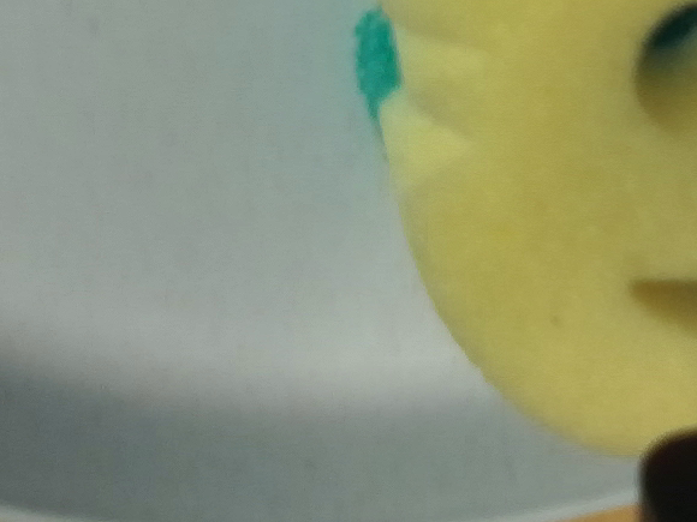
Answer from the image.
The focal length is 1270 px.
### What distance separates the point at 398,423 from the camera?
about 0.198 m

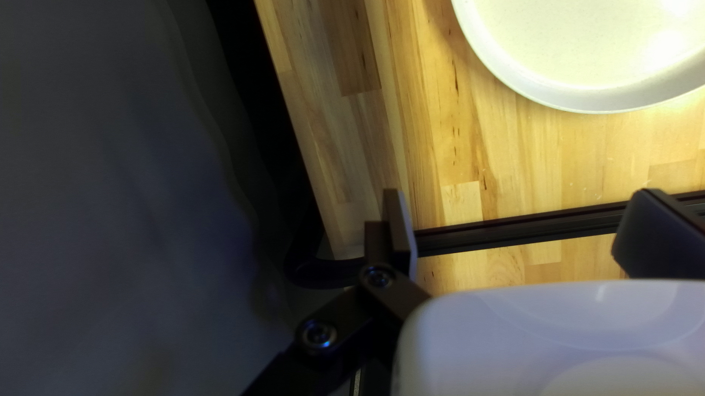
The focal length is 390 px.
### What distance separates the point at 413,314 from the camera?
about 0.079 m

